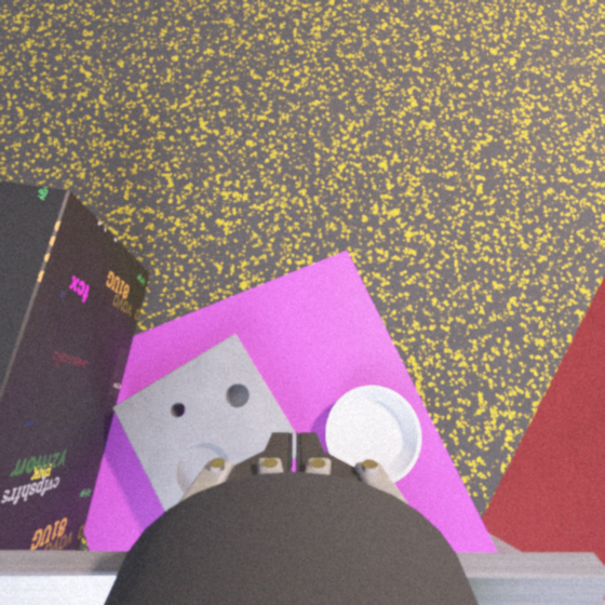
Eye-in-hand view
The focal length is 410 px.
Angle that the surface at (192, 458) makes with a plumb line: 90°
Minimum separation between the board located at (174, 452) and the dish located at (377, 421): 12 millimeters
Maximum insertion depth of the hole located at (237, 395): 16 millimeters
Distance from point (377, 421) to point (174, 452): 117 millimeters
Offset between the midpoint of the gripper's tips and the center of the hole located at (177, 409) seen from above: 65 millimeters
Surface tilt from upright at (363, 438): 90°
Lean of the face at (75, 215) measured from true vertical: 0°
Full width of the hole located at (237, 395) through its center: 13 millimeters
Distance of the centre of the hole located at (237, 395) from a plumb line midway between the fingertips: 38 millimeters
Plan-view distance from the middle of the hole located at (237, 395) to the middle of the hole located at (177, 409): 34 millimeters
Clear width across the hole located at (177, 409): 8 millimeters
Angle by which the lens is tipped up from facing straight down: 16°
